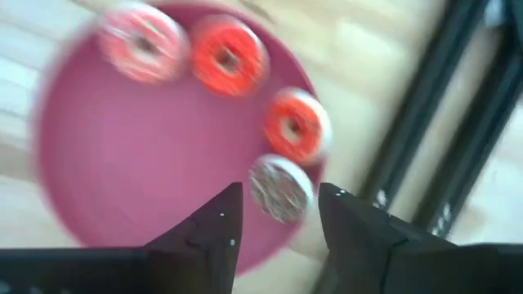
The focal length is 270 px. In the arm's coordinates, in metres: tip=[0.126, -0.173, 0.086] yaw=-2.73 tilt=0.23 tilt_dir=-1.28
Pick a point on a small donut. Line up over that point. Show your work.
Small donut: pixel (280, 184)
Where the gripper would land: (272, 164)
Offset right in the picture: about 0.005 m
Offset up in the picture: about -0.013 m
Picture right, in the arm's axes = (cos(yaw), sin(yaw)) = (cos(-2.73), sin(-2.73)) = (-0.916, -0.400)
Picture up, in the arm's axes = (-sin(yaw), cos(yaw)) = (0.400, -0.916)
Move = offset right * picture right + offset up * picture up = 0.005 * (-0.916, -0.400) + (-0.013) * (0.400, -0.916) = (-0.010, 0.010) m
New position = tip + move = (0.126, -0.173) + (-0.010, 0.010) = (0.116, -0.163) m
Distance to move = sqrt((-0.010)^2 + 0.010^2) = 0.014 m
Lined up before moving (within 0.02 m)? 0.014 < 0.02, so yes
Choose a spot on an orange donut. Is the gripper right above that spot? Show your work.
Orange donut: pixel (230, 53)
Where the gripper would land: (272, 164)
Offset right in the picture: about -0.027 m
Offset up in the picture: about 0.072 m
Picture right, in the arm's axes = (cos(yaw), sin(yaw)) = (cos(-2.73), sin(-2.73)) = (-0.916, -0.400)
Picture up, in the arm's axes = (-sin(yaw), cos(yaw)) = (0.400, -0.916)
Move = offset right * picture right + offset up * picture up = -0.027 * (-0.916, -0.400) + 0.072 * (0.400, -0.916) = (0.054, -0.055) m
New position = tip + move = (0.126, -0.173) + (0.054, -0.055) = (0.180, -0.228) m
Distance to move = sqrt(0.054^2 + (-0.055)^2) = 0.077 m
Lined up (within 0.02 m)? 0.077 >= 0.02, so no
